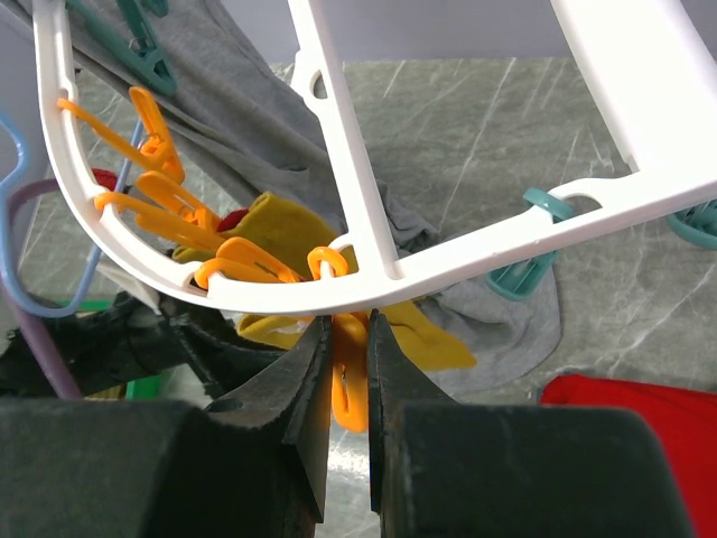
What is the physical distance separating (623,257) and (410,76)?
1.194 ft

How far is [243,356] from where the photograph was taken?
11.03 inches

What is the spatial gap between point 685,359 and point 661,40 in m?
0.451

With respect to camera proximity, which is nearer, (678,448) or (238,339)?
(238,339)

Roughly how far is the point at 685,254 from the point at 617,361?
138 millimetres

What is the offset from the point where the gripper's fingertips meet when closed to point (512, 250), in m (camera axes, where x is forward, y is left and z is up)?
(-0.034, -0.044, 0.023)

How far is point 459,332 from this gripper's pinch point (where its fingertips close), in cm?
38.1

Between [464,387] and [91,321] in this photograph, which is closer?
[91,321]

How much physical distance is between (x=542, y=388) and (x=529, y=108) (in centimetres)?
34.4

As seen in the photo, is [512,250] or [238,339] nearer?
[512,250]

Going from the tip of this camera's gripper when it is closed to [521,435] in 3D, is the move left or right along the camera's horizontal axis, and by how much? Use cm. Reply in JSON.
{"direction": "right", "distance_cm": 1.7}

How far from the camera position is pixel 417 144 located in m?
0.592

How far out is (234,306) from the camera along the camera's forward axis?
0.463 feet

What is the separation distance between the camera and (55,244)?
0.748 meters

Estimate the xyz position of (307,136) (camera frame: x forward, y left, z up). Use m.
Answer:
(0.420, 0.057, 0.124)

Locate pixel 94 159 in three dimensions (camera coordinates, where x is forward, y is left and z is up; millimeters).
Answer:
(764, 477, 187)

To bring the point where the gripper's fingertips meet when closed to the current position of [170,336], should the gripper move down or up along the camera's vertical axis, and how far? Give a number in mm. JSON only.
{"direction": "down", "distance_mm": 28}

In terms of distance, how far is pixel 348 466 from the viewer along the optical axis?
1.742ft

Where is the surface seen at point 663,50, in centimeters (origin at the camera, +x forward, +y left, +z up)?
(11.6, -7.9, 5.7)

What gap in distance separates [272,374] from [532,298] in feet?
1.501

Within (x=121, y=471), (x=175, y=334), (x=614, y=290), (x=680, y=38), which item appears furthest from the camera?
(x=614, y=290)

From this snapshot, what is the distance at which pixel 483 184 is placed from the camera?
1.821 ft

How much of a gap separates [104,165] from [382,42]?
0.515 meters

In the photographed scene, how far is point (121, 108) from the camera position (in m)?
0.769

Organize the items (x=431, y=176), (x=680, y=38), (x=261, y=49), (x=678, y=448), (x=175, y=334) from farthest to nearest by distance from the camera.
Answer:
(x=261, y=49)
(x=431, y=176)
(x=678, y=448)
(x=175, y=334)
(x=680, y=38)

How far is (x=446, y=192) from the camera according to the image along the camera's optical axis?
1.859ft

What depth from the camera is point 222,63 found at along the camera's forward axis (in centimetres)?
33.8
